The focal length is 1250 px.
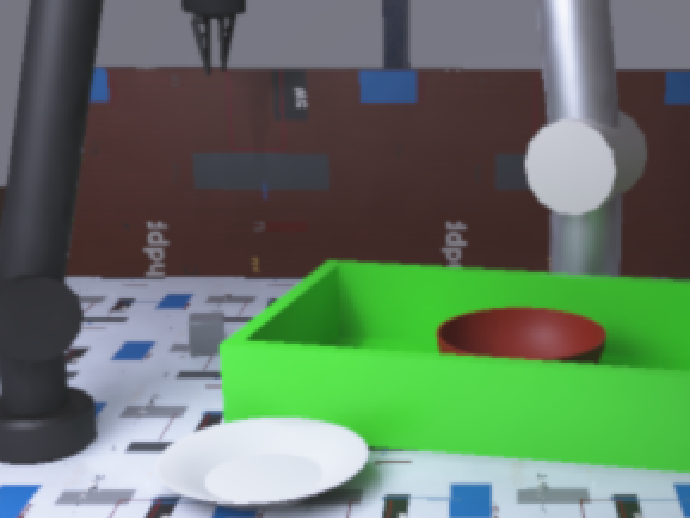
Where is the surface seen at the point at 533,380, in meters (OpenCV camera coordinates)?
(0.141, 0.091, 0.920)

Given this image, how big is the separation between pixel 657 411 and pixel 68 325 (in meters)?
0.440

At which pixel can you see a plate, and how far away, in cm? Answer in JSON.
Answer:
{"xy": [261, 461], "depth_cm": 94.7}

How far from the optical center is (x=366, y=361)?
3.143 feet

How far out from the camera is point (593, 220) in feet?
3.909

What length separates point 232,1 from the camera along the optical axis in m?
1.367

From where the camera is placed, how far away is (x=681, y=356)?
1.130 m

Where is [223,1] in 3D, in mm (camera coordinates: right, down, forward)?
(-125, -273, 1361)

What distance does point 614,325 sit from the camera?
1.143m

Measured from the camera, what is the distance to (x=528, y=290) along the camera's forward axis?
1160 millimetres

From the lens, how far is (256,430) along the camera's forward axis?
978mm

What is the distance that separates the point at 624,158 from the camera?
3.842ft
